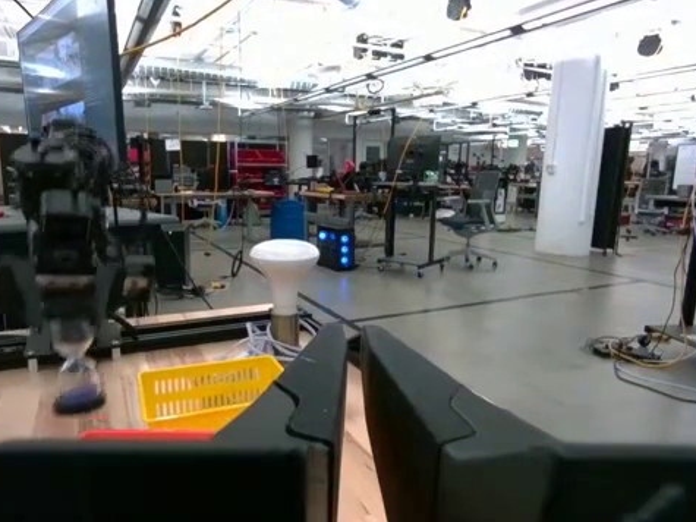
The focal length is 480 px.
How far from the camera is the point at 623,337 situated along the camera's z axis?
3471 mm

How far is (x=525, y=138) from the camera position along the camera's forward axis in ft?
20.584

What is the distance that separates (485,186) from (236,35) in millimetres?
3148

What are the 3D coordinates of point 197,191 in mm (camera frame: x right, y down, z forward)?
(-1576, -724, 4845)

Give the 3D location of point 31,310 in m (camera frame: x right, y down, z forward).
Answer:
(-0.295, 0.046, 0.418)

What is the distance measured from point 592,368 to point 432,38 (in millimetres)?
4014

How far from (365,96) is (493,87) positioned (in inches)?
60.91

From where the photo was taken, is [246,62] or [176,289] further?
[246,62]

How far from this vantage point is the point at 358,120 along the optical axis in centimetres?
561.7

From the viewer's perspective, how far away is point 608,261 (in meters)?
5.656

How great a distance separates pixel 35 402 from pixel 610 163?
605.4 cm

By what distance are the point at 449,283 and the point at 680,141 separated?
340.9cm

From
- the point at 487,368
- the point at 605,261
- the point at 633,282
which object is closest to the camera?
the point at 487,368

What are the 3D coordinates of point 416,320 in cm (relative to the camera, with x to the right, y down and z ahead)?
(52.3, 46.0, 375.1)

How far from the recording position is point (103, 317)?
1.495 feet

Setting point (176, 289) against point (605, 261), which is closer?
point (176, 289)

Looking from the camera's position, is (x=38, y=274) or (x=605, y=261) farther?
(x=605, y=261)

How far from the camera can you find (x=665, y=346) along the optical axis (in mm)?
3344

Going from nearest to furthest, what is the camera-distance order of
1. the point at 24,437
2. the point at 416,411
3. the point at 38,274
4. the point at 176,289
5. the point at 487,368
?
the point at 416,411 < the point at 38,274 < the point at 24,437 < the point at 487,368 < the point at 176,289

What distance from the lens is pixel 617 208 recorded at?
556.0 centimetres

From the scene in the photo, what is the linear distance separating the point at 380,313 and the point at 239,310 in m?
2.989

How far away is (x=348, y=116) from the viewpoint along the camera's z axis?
5.652m

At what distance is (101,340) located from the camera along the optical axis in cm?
67.2
